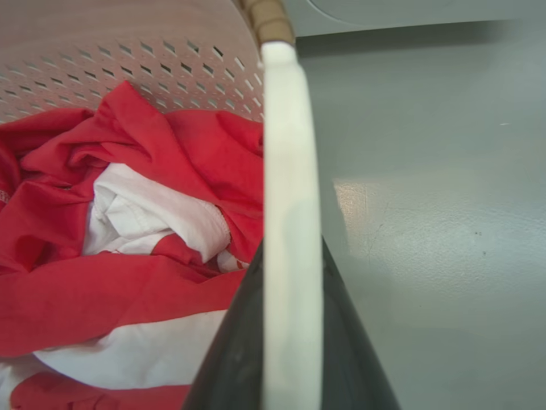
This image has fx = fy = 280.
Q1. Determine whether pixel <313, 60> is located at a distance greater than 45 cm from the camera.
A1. no

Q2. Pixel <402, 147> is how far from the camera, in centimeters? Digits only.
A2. 18.5

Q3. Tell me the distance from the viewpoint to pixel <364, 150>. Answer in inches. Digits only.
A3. 7.6

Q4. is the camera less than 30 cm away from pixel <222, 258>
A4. yes

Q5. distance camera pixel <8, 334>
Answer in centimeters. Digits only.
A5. 14.6

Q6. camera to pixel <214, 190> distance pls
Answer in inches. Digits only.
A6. 6.0

